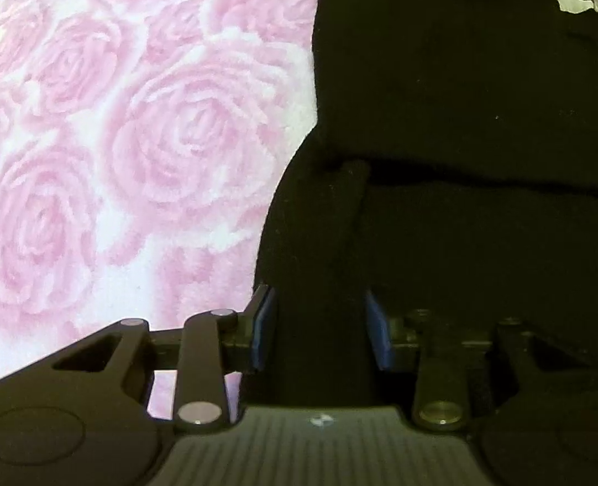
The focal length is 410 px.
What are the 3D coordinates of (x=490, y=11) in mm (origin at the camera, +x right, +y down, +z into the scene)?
(135, -161, 234)

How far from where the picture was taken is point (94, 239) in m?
0.21

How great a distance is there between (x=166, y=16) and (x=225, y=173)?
175 millimetres

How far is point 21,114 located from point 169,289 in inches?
8.42

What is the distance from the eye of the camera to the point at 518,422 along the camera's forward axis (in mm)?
56

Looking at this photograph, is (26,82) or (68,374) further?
(26,82)

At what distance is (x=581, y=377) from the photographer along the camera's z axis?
0.06 metres

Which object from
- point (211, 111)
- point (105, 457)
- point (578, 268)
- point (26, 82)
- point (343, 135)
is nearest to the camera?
point (105, 457)

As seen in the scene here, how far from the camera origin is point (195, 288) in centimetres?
19.3

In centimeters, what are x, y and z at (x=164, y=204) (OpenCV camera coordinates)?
(-7.3, -2.0, 21.5)

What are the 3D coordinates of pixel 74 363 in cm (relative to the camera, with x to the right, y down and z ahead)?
(-5.0, 2.8, 7.9)

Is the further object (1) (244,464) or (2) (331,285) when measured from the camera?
(2) (331,285)

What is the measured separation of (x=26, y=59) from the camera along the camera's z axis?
11.74 inches

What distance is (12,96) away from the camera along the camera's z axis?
0.28m

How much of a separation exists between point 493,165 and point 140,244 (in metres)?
0.18

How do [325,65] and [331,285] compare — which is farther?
[325,65]

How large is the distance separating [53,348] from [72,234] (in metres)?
0.07

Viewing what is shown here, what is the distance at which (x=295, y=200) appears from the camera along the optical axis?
185mm

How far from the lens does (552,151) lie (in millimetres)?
184

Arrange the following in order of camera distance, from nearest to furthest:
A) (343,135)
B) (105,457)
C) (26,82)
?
(105,457), (343,135), (26,82)

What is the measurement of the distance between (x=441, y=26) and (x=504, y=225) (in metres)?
0.15

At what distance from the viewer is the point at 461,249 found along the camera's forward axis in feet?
0.56

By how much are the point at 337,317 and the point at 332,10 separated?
0.20m
